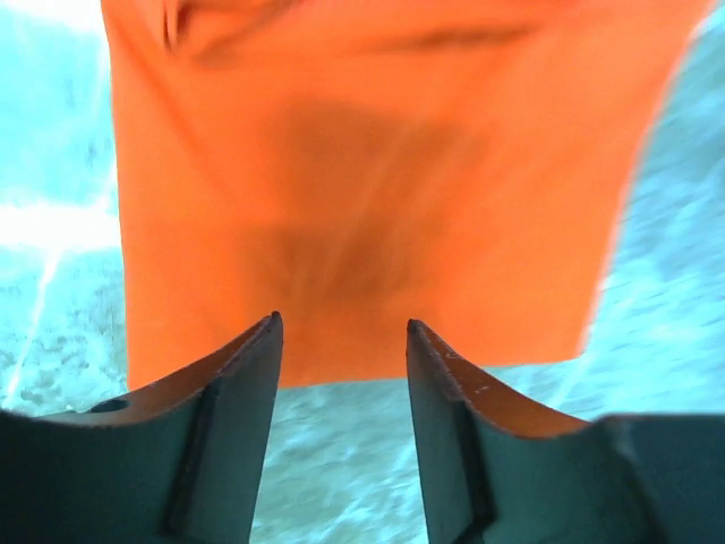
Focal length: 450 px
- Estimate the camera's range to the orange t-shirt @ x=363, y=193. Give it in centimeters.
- 18.9 cm
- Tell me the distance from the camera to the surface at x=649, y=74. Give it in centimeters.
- 21.6 cm
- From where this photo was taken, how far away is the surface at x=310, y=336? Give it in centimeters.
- 20.5 cm
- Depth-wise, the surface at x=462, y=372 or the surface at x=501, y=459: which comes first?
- the surface at x=501, y=459
